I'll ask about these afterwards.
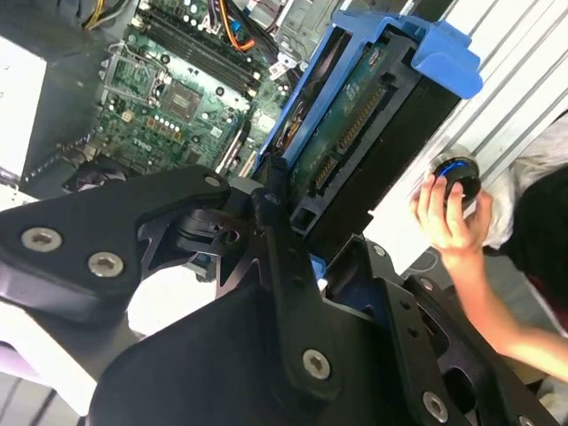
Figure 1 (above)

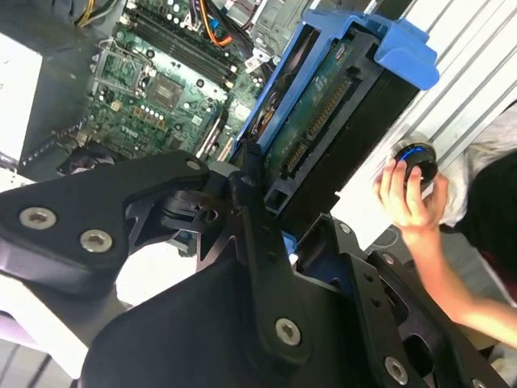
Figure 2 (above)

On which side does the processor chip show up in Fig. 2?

left

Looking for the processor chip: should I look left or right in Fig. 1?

left

